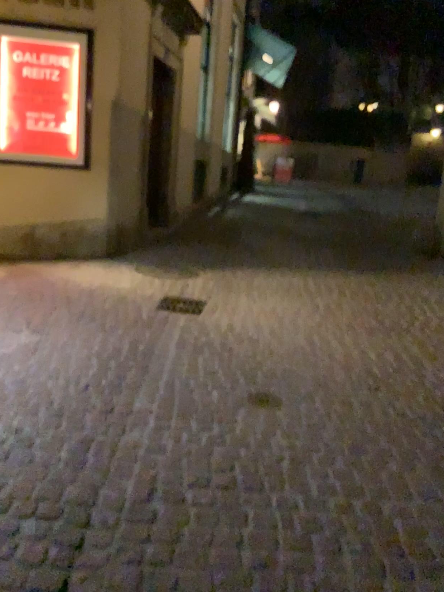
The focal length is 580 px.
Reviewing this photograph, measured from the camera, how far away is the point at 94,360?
349 cm

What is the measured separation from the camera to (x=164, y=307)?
478cm

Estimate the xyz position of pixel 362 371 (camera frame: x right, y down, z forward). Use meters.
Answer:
(0.89, 0.48, 3.66)

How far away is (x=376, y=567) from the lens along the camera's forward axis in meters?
1.91

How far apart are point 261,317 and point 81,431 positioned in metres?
2.31

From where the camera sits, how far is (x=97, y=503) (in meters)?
2.14

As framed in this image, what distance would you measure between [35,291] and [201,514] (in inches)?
124

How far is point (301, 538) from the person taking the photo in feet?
6.67

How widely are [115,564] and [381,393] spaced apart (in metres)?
1.97

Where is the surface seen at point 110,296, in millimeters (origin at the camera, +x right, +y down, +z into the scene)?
(-947, 5, 4908)

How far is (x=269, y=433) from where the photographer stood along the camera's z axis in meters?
2.77

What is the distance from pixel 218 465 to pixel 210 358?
133cm

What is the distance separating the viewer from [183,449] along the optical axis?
257 centimetres

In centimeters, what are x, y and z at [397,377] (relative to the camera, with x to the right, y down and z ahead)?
(109, 50, 360)

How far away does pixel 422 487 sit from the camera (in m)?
2.40

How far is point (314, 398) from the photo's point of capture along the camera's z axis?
3211mm

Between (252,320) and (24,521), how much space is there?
9.30 ft

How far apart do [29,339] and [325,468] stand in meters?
2.11
